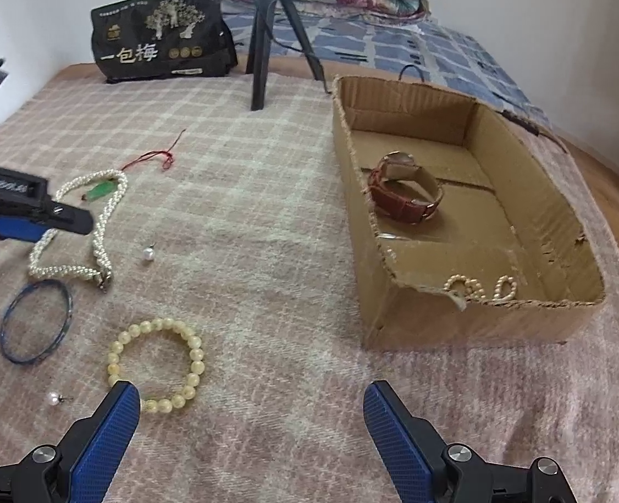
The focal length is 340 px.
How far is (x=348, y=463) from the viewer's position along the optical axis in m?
0.15

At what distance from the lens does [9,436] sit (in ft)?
0.40

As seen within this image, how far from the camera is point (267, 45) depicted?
1.165ft

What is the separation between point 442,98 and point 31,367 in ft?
1.43

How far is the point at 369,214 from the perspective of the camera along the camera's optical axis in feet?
0.54

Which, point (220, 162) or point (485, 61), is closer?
point (220, 162)

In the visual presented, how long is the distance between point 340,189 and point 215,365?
17.2 centimetres

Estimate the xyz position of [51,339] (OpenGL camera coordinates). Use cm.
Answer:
(-16.8, -5.4, -16.9)

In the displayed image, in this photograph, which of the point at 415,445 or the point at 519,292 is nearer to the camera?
the point at 415,445

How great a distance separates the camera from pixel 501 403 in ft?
0.56

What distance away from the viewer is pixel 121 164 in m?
0.29

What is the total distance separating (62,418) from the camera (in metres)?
0.14

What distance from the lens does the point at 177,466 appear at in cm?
13.5

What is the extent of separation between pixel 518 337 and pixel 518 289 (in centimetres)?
5.7

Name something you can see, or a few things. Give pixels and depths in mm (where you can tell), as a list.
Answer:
- brown watch (406,195)
- black printed bag (161,35): 403 mm
- black tripod (264,39): 350 mm
- necklace (100,251)
- blanket (249,313): 197 mm
- yellow bead bracelet (160,357)

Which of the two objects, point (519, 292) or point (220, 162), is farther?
point (220, 162)

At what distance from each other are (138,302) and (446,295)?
0.18 meters

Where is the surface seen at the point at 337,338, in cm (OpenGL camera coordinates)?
(1.7, -5.0, -19.1)
